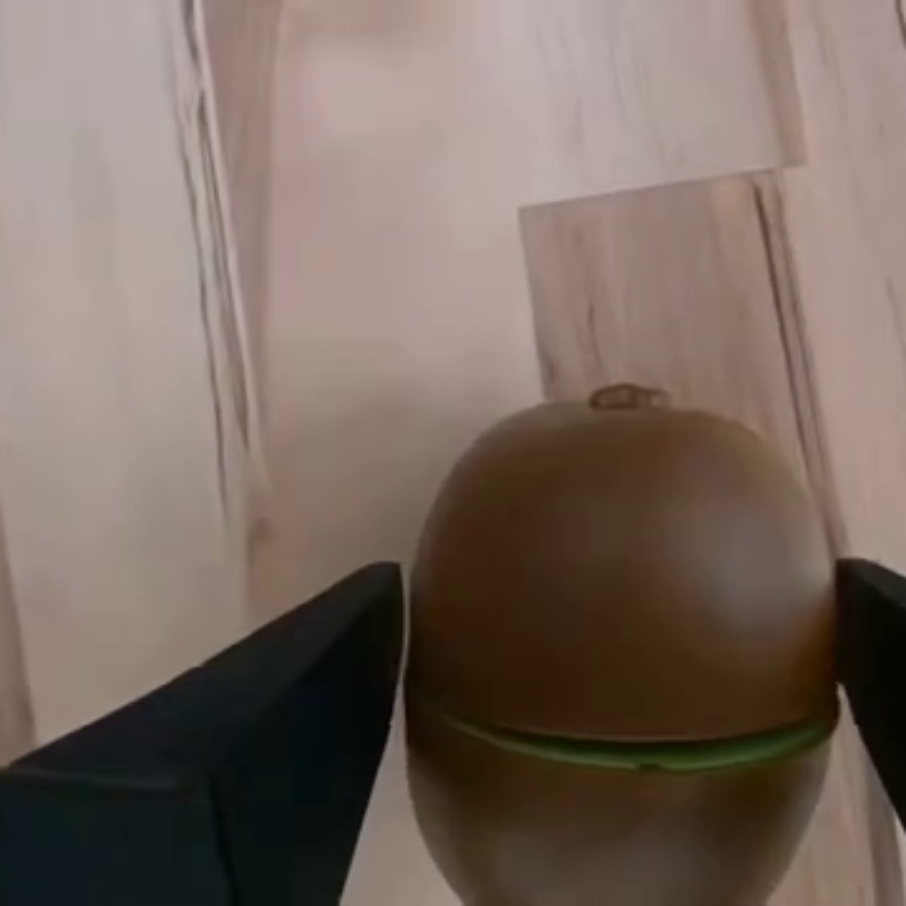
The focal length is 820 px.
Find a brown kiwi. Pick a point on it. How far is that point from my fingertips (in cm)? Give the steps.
Where the fingertips would meet: pixel (630, 596), depth ≈ 10.9 cm
Brown kiwi: pixel (625, 504), depth ≈ 8.7 cm
Ahead = object depth − fingertip depth = 8.7 − 10.9 = -2.2 cm
Right of the fingertips ≈ -0.3 cm
Down from the fingertips ≈ -1.3 cm
Straight-line distance = √(ahead² + right² + down²) = √((-2.2)² + (-0.3)² + (-1.3)²) = 2.6 cm
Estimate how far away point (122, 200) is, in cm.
12.9
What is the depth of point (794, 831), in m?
0.092
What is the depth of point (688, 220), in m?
0.124
